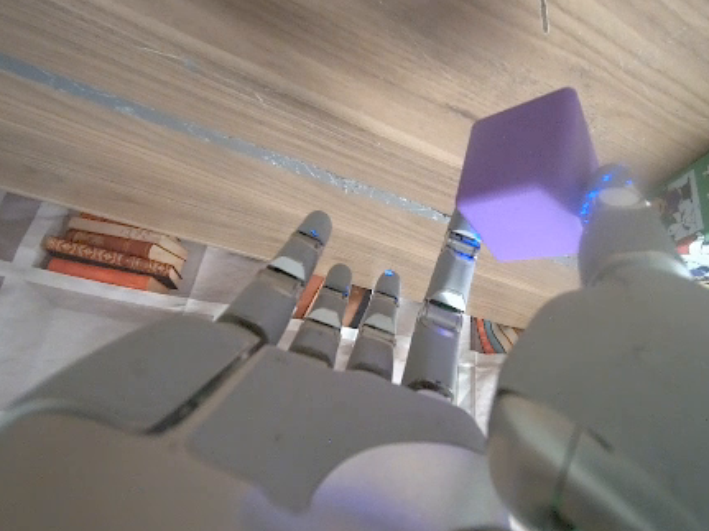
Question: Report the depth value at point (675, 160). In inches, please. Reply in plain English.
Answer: The camera is 8.7 inches from point (675, 160).

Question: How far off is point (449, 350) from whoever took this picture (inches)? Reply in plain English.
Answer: Point (449, 350) sits about 4.9 inches away.

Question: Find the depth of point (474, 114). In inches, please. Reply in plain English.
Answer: Close to 9.1 inches.

